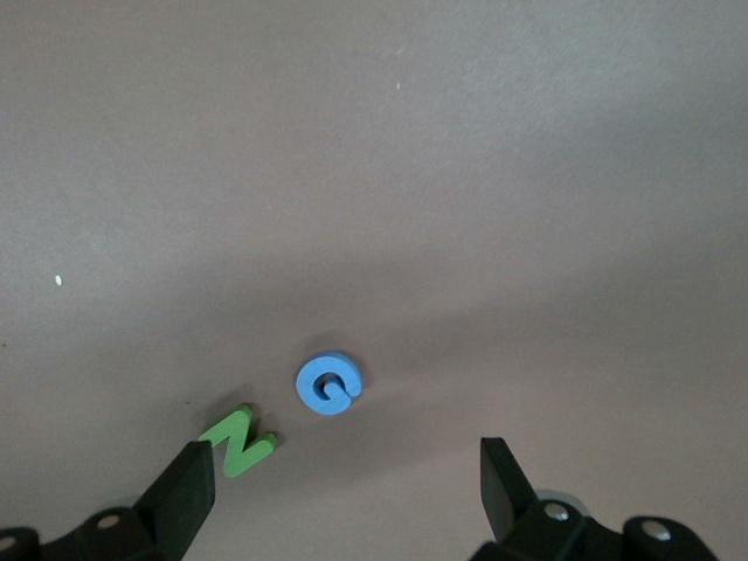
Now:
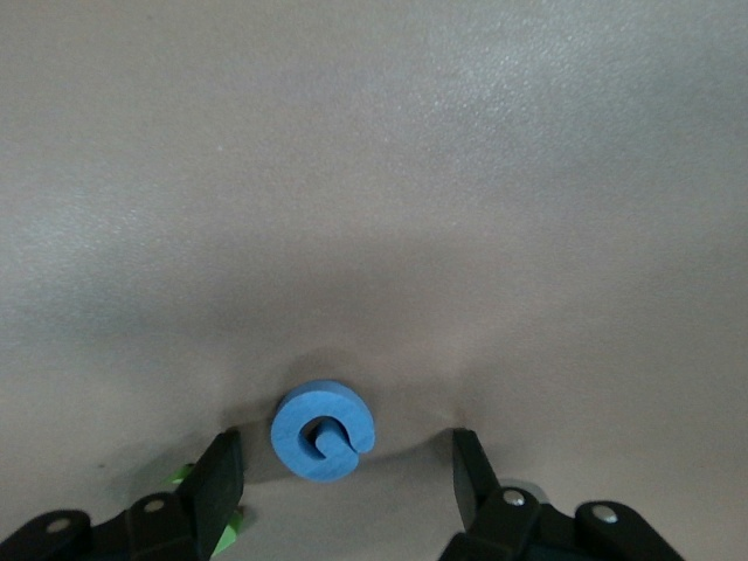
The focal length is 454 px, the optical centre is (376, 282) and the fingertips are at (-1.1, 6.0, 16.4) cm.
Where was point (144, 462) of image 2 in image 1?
[214, 401]
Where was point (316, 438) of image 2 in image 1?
[324, 386]
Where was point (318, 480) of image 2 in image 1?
[326, 413]
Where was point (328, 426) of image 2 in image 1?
[332, 379]
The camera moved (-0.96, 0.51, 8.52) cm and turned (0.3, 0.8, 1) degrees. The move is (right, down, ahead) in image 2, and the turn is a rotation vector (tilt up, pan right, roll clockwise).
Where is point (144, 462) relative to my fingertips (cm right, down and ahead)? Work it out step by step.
Match in image 1: (214, 401)
Lens distortion: small
With the camera's turn undone = (214, 401) rotated by (-0.3, -0.8, -1) degrees = (209, 407)
Disparity in x = 209 - 144 = 65 px
Pixels from centre = 209 - 376 = -167 px
Depth = (focal length * move right - pixels from centre * move ahead) / disparity = (454 * (-0.96) - (-167) * 8.52) / 65 = (-435.84 - (-1422.84)) / 65 = 987 / 65 = 15.2 cm
Right of the camera = (x - centre x) * depth / focal length = (144 - 376) * 15.2 / 454 = -7.8 cm
Down from the camera = (y - centre y) * depth / focal length = (462 - 282) * 15.2 / 454 = 6.0 cm
Offset = (right, down, depth) - fingertips = (-7.8, 6.0, 15.2) - (-1.1, 6.0, 16.4) = (-6.7, 0.0, -1.2) cm
If I closed now, would that point be between the fingertips? no
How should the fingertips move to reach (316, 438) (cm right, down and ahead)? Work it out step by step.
Match in image 1: (324, 386)
Lens distortion: small
With the camera's turn undone = (324, 386) rotated by (-0.3, -0.8, -1) degrees = (319, 390)
Disparity in y = 390 - 438 = -48 px
Pixels from centre = 390 - 282 = 108 px
Depth = (focal length * move down - pixels from centre * move ahead) / disparity = (454 * 0.51 - 108 * 8.52) / (-48) = (231.54 - 920.16) / (-48) = -688.62 / (-48) = 14.3 cm
Right of the camera = (x - centre x) * depth / focal length = (316 - 376) * 14.3 / 454 = -1.9 cm
Down from the camera = (y - centre y) * depth / focal length = (438 - 282) * 14.3 / 454 = 4.9 cm
Offset = (right, down, depth) - fingertips = (-1.9, 4.9, 14.3) - (-1.1, 6.0, 16.4) = (-0.8, -1.1, -2.1) cm
If I closed now, would that point be between the fingertips? maybe
